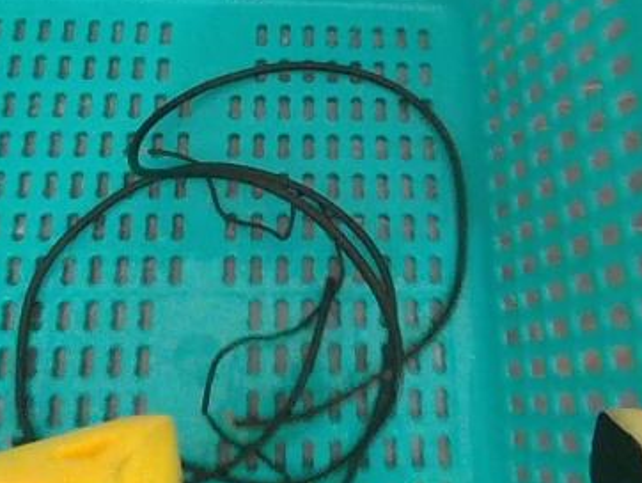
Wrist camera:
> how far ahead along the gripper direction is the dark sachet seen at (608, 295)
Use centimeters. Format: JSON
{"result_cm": null}
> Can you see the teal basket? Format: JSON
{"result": true}
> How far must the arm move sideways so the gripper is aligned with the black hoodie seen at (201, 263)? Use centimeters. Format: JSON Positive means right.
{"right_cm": null}
